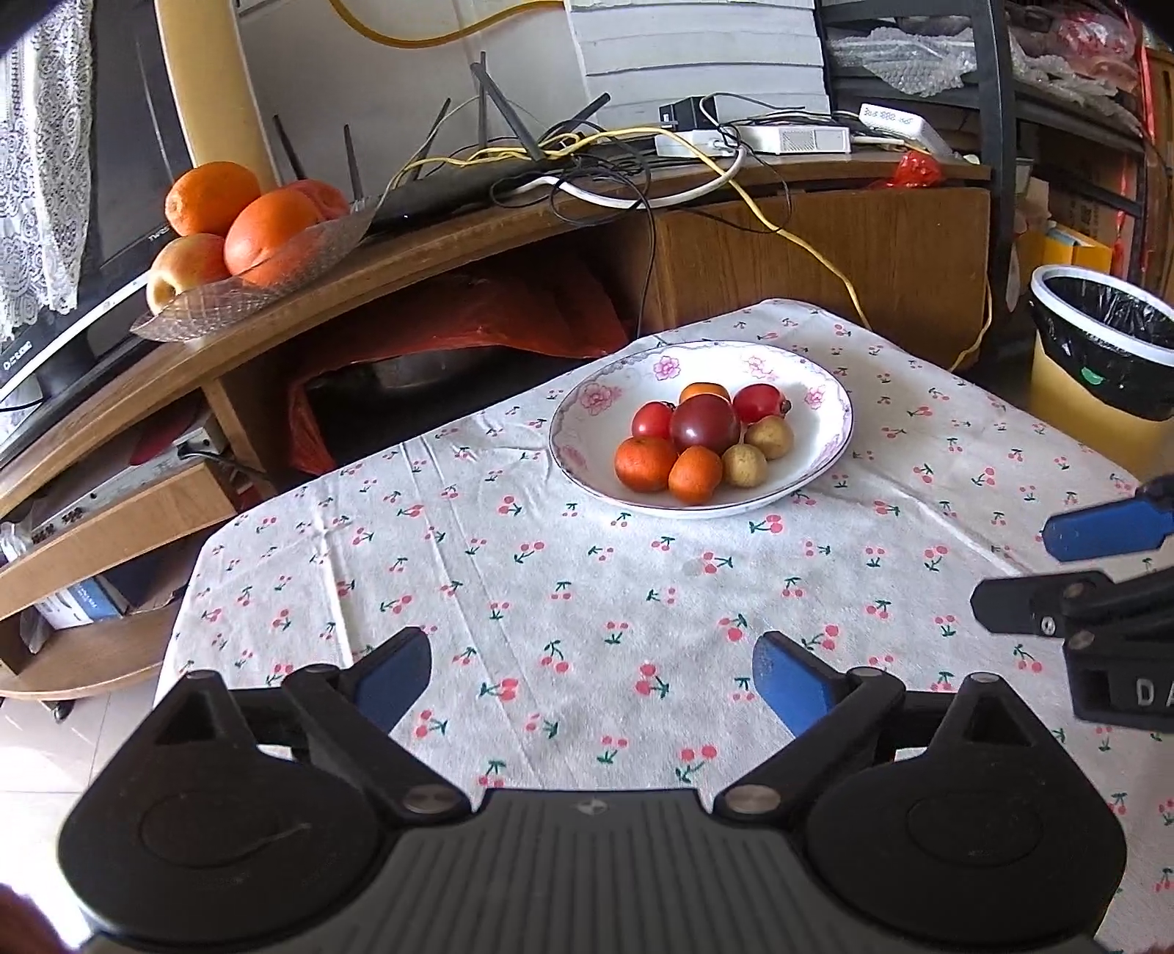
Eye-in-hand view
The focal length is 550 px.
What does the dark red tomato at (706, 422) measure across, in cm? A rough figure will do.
roughly 4 cm
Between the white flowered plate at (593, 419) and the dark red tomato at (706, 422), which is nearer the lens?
Closer: the dark red tomato
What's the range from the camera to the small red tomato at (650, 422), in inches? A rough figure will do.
Looks like 12 in.
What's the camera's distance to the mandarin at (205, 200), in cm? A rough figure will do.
30 cm from the camera.
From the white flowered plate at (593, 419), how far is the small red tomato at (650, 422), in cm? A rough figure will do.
Best guess: 5 cm.
